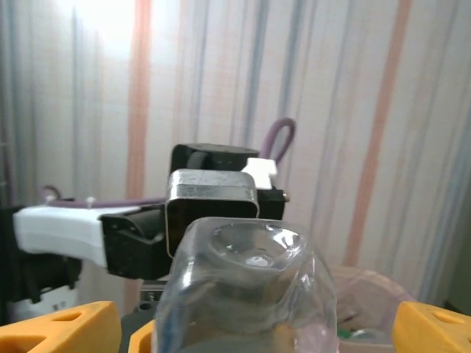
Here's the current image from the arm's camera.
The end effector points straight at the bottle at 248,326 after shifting 0.2 cm left and 0.1 cm down.
